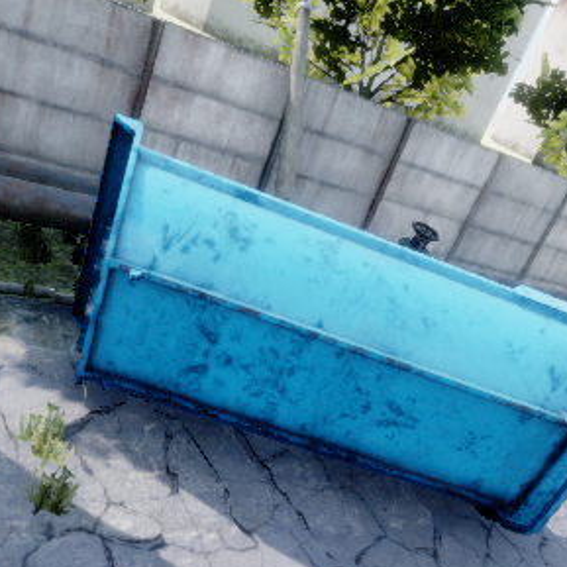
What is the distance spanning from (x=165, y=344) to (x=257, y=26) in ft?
275

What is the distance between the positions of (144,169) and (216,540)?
3775 millimetres

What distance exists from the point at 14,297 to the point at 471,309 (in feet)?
19.8

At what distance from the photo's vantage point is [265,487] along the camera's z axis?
6.81 m

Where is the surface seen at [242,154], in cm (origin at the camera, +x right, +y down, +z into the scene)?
(-83, -254, 1312)

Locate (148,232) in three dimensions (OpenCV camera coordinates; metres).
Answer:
(-1.29, -0.45, 6.11)

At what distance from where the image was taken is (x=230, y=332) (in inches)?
248

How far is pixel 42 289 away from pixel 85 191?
1984 millimetres

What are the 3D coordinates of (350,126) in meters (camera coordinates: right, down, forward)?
(1.42, -3.24, 13.79)

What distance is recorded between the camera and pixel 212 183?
22.2 feet

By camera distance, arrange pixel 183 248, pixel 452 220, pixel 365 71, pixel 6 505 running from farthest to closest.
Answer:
pixel 365 71 > pixel 452 220 > pixel 183 248 > pixel 6 505

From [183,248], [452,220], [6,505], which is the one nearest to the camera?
[6,505]

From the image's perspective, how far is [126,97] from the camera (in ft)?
38.3

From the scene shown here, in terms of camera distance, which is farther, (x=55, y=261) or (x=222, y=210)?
(x=55, y=261)

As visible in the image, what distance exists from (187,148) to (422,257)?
6941 mm

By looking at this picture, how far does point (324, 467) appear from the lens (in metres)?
7.62

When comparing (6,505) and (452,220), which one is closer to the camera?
(6,505)

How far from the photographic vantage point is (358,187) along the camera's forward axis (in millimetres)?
14561

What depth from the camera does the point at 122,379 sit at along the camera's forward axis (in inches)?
259

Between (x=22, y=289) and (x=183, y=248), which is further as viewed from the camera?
(x=22, y=289)

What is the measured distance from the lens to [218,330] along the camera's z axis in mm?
6286

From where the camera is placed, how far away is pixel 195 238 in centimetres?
620

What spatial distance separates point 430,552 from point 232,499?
2.40 meters
